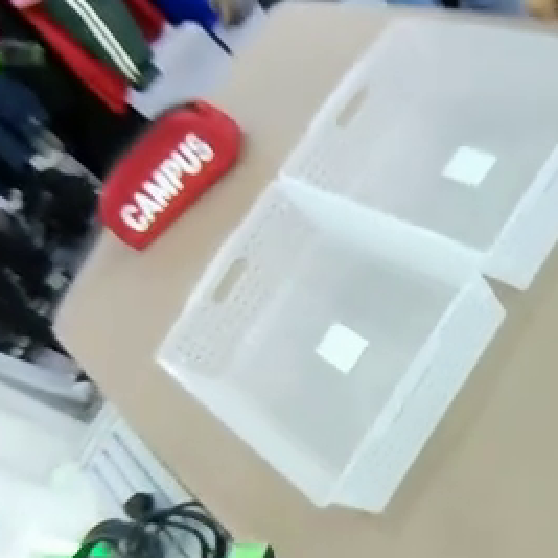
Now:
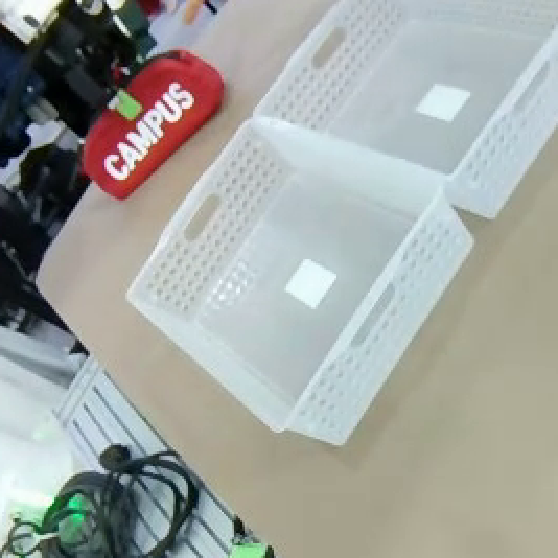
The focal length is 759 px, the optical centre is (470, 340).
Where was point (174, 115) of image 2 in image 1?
[193, 167]
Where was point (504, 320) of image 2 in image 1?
[539, 393]
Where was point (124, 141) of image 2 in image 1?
[141, 191]
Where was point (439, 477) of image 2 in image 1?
[479, 547]
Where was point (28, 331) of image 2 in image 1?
[32, 358]
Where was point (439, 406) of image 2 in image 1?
[477, 477]
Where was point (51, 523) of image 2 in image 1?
out of view
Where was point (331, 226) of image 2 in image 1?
[360, 290]
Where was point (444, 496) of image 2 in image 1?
out of view
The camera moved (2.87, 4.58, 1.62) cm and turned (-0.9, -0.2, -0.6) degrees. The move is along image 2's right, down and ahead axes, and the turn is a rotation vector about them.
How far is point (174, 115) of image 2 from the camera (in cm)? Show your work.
Match in image 1: (193, 167)
Lens distortion: too large to triangulate
Depth by eye ≈ 87.4 cm
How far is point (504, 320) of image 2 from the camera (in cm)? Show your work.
Match in image 1: (539, 393)
Lens distortion: small
Without the rotation = (539, 393) rotated by (0.9, 0.2, 0.6) degrees = (541, 382)
Parallax in y = 382 - 320 = 62 px
Pixels from centre = 382 - 340 = 42 px
Depth = (focal length * move down - pixels from centre * move ahead) / parallax = (759 * 4.58 - 42 * 1.62) / 62 = (3476.22 - 68.04) / 62 = 3408.18 / 62 = 55.0 cm
